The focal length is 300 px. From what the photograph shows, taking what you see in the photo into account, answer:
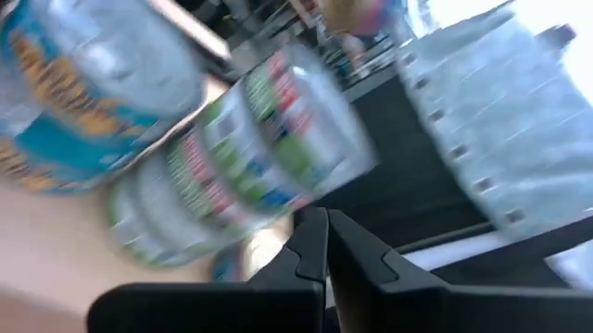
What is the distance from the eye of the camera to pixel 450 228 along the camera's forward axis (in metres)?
1.174

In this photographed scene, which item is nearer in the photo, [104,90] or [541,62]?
[104,90]

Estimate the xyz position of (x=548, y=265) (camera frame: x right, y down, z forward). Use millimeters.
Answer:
(845, 323, 996)

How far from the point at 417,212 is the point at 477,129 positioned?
399 millimetres

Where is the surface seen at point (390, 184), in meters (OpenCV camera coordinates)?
(0.410, 0.068, 1.326)

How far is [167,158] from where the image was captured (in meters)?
0.170

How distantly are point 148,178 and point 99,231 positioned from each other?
52 mm

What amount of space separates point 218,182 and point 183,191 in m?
0.023

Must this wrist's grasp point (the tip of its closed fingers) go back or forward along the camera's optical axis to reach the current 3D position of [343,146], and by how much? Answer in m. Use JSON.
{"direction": "forward", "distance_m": 0.032}

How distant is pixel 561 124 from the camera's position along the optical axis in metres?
1.001

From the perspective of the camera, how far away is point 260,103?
142 millimetres

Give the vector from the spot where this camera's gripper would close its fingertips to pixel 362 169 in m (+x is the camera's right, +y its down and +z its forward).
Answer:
(0.023, -0.018, 0.047)

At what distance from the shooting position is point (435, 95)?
1.202 meters

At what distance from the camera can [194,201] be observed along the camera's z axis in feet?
0.536

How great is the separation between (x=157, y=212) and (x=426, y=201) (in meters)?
1.231

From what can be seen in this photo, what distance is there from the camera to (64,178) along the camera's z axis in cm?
16.3

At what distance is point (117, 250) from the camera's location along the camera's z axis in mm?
190

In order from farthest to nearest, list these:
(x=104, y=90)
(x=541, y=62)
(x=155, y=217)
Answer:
(x=541, y=62)
(x=155, y=217)
(x=104, y=90)

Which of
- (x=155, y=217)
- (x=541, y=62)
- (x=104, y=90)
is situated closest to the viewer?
(x=104, y=90)

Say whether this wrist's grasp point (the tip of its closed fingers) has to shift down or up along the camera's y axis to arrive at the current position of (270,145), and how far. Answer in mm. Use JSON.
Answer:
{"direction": "up", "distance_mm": 30}

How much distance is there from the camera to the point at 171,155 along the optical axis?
0.168 metres

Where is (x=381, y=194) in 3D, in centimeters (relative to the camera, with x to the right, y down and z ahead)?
(37.5, 11.5, 134.7)

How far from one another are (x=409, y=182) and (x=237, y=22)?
159.2cm

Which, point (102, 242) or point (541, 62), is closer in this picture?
point (102, 242)

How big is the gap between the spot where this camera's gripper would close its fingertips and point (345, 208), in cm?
137.8

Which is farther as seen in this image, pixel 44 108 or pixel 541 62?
pixel 541 62

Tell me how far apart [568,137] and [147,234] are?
129.1 centimetres
